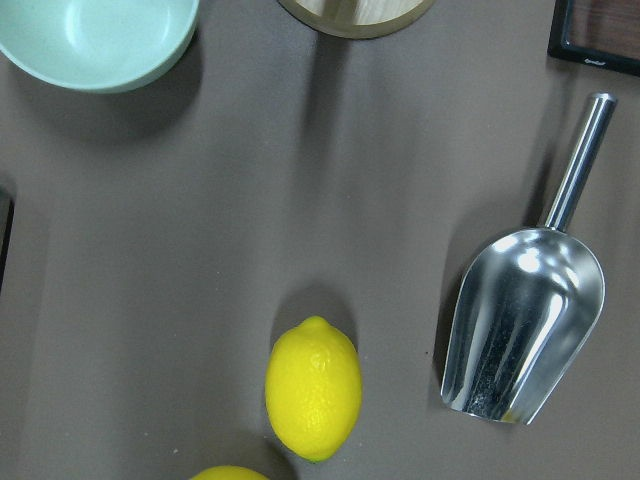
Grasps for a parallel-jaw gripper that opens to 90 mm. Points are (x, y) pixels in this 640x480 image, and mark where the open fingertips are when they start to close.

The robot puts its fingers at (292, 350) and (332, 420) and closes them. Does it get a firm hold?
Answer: No

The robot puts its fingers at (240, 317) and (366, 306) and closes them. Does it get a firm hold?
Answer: No

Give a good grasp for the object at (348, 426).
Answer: [[248, 394], [376, 373]]

